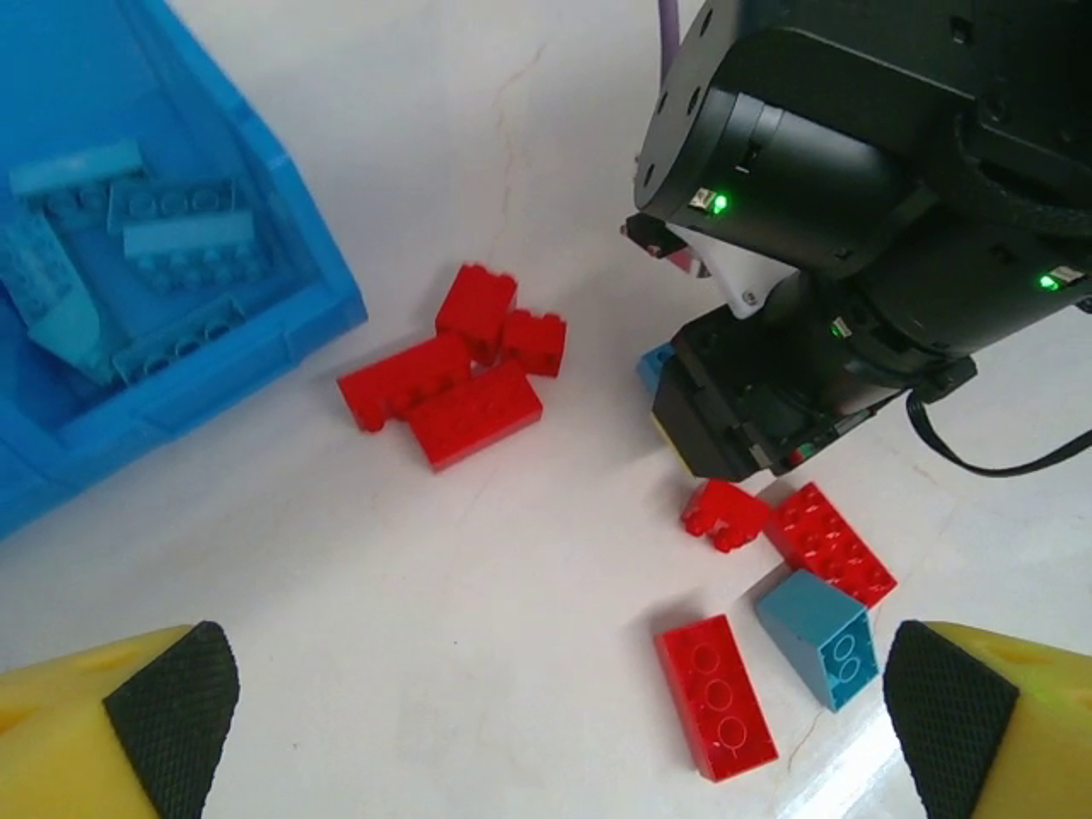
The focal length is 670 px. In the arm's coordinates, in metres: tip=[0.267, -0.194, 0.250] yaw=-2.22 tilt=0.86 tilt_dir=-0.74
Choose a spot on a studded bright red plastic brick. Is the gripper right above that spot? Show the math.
Studded bright red plastic brick: pixel (719, 707)
Where the gripper would land: (508, 686)
Gap right in the image: about 0.093 m
Gap up in the image: about -0.010 m
Image right, in the arm's axes = (cos(yaw), sin(yaw)) = (cos(-2.22), sin(-2.22)) = (-0.605, -0.797)
Image up, in the arm's axes = (-sin(yaw), cos(yaw)) = (0.797, -0.605)
Move = gap right * image right + gap up * image up = 0.093 * (-0.605, -0.797) + (-0.010) * (0.797, -0.605) = (-0.064, -0.068) m
New position = tip + move = (0.267, -0.194) + (-0.064, -0.068) = (0.203, -0.262) m
Distance to move = sqrt((-0.064)^2 + (-0.068)^2) = 0.093 m
Lined up (within 0.02 m)? 0.093 >= 0.02, so no
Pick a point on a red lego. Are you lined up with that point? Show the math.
Red lego: pixel (495, 405)
Where the gripper would land: (508, 686)
Gap right in the image: about -0.009 m
Gap up in the image: about 0.130 m
Image right, in the arm's axes = (cos(yaw), sin(yaw)) = (cos(-2.22), sin(-2.22)) = (-0.605, -0.797)
Image up, in the arm's axes = (-sin(yaw), cos(yaw)) = (0.797, -0.605)
Move = gap right * image right + gap up * image up = -0.009 * (-0.605, -0.797) + 0.130 * (0.797, -0.605) = (0.109, -0.071) m
New position = tip + move = (0.267, -0.194) + (0.109, -0.071) = (0.376, -0.265) m
Distance to move = sqrt(0.109^2 + (-0.071)^2) = 0.130 m
Lined up (within 0.02 m)? 0.130 >= 0.02, so no
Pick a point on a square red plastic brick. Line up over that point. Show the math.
Square red plastic brick: pixel (533, 342)
Where the gripper would land: (508, 686)
Gap right in the image: about 0.009 m
Gap up in the image: about 0.161 m
Image right, in the arm's axes = (cos(yaw), sin(yaw)) = (cos(-2.22), sin(-2.22)) = (-0.605, -0.797)
Image up, in the arm's axes = (-sin(yaw), cos(yaw)) = (0.797, -0.605)
Move = gap right * image right + gap up * image up = 0.009 * (-0.605, -0.797) + 0.161 * (0.797, -0.605) = (0.123, -0.105) m
New position = tip + move = (0.267, -0.194) + (0.123, -0.105) = (0.390, -0.299) m
Distance to move = sqrt(0.123^2 + (-0.105)^2) = 0.162 m
Lined up before moving (within 0.02 m)? 0.162 >= 0.02, so no
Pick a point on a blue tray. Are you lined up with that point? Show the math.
Blue tray: pixel (104, 77)
Where the gripper would land: (508, 686)
Gap right in the image: about -0.239 m
Gap up in the image: about 0.326 m
Image right, in the arm's axes = (cos(yaw), sin(yaw)) = (cos(-2.22), sin(-2.22)) = (-0.605, -0.797)
Image up, in the arm's axes = (-sin(yaw), cos(yaw)) = (0.797, -0.605)
Move = gap right * image right + gap up * image up = -0.239 * (-0.605, -0.797) + 0.326 * (0.797, -0.605) = (0.404, -0.007) m
New position = tip + move = (0.267, -0.194) + (0.404, -0.007) = (0.671, -0.201) m
Distance to move = sqrt(0.404^2 + (-0.007)^2) = 0.404 m
Lined up (within 0.02 m)? 0.404 >= 0.02, so no
